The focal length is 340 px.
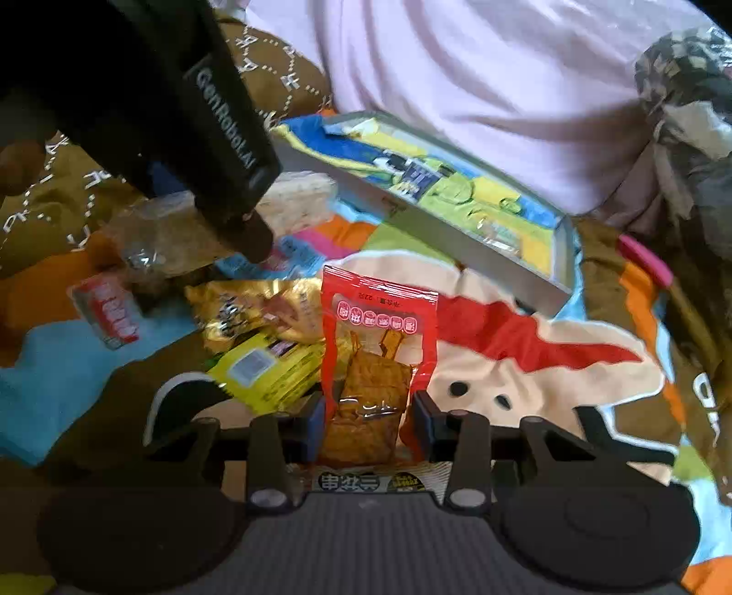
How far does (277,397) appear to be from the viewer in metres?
0.18

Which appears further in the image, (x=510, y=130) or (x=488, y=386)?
(x=510, y=130)

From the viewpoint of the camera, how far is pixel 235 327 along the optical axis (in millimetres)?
206

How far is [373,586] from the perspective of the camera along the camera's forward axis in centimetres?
3.6

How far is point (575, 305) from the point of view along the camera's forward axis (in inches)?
11.88

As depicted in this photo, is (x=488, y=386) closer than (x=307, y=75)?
Yes

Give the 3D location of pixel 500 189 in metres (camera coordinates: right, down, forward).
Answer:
(0.198, -0.194, 0.459)

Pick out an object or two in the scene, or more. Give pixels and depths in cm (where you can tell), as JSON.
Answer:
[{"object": "gold packet", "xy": [247, 316], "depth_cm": 21.5}, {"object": "red snack packet", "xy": [374, 361]}]

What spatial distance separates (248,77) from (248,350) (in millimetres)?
357

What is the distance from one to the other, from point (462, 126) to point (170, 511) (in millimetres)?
571

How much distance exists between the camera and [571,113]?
412mm

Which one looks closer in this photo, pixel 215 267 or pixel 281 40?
pixel 215 267

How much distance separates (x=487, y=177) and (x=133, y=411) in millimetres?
518

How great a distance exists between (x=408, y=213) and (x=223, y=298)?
0.18 meters

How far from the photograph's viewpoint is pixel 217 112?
2.44 inches

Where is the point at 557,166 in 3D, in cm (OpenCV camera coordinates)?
(31.5, -25.3, 46.4)

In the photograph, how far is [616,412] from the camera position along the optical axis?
0.18 m

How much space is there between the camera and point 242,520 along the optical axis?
0.05m
